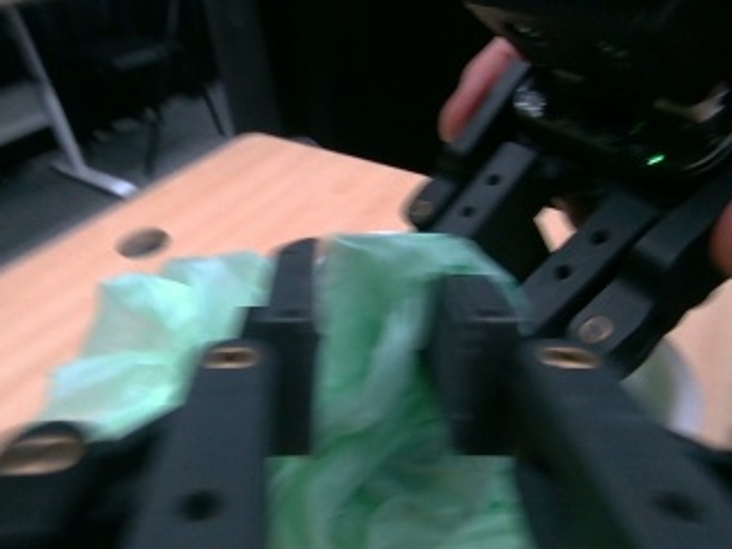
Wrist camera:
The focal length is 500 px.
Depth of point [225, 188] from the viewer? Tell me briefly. Point [225, 188] has a depth from the camera of 0.551 m.
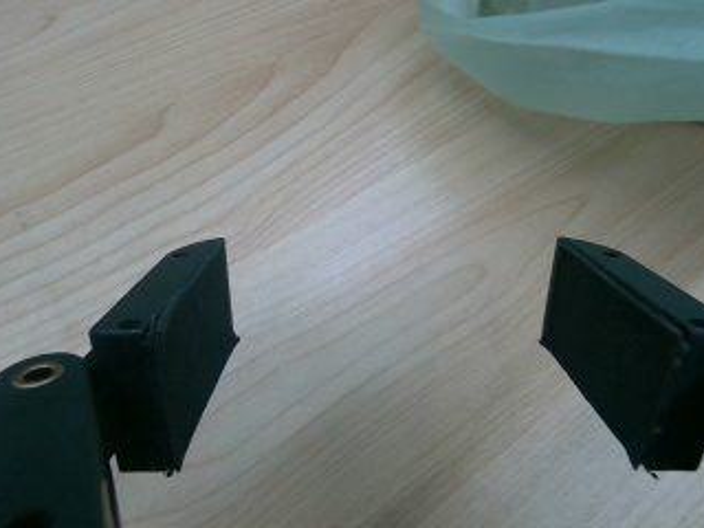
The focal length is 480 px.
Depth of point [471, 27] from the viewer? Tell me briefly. Point [471, 27] has a depth from the camera of 0.181 m.
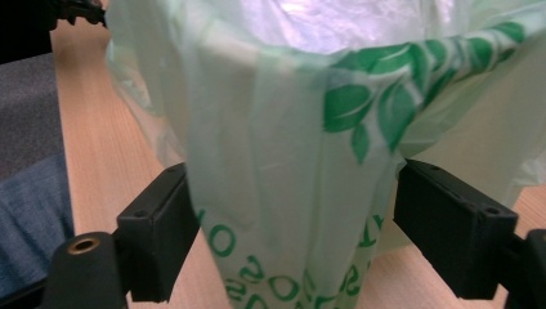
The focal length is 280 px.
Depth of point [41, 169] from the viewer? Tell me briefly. Point [41, 169] has a depth from the camera of 0.305 m.
